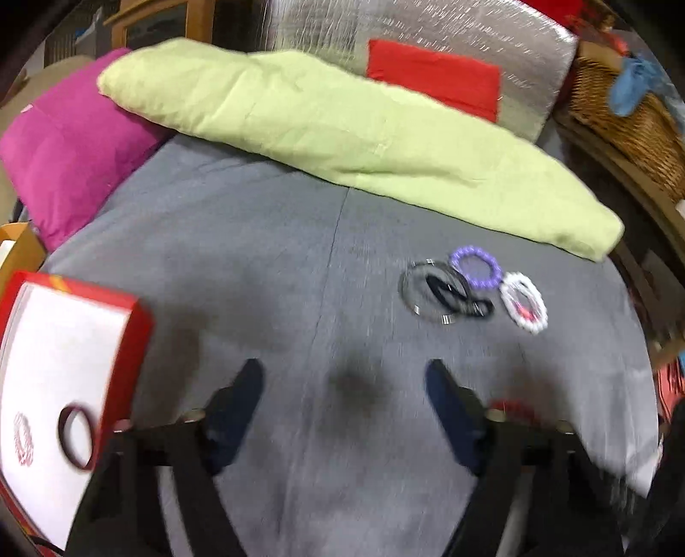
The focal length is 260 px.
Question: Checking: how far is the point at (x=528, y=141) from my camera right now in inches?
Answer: 24.2 inches.

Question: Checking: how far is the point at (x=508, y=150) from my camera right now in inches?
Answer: 11.9 inches.

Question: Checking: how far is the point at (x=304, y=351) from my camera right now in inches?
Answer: 6.7 inches.

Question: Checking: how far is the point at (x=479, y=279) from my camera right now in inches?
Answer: 8.9 inches.

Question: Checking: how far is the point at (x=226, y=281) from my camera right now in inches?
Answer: 7.6 inches.

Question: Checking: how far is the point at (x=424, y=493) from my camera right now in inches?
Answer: 4.7 inches.

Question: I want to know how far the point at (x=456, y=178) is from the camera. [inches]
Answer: 11.0 inches.

